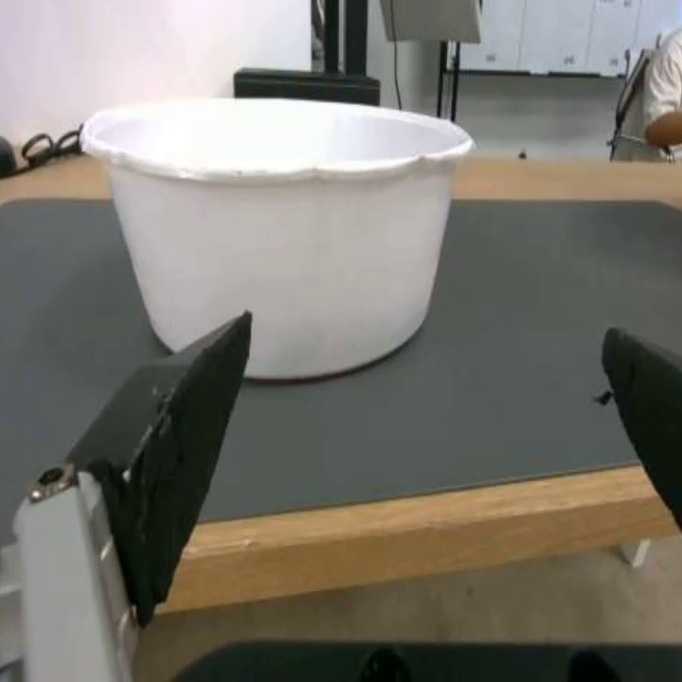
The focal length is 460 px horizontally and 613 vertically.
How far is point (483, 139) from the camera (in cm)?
294.0
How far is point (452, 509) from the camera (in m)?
0.198
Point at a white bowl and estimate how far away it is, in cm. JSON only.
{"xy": [294, 211], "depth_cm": 21.7}
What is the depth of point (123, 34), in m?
0.672
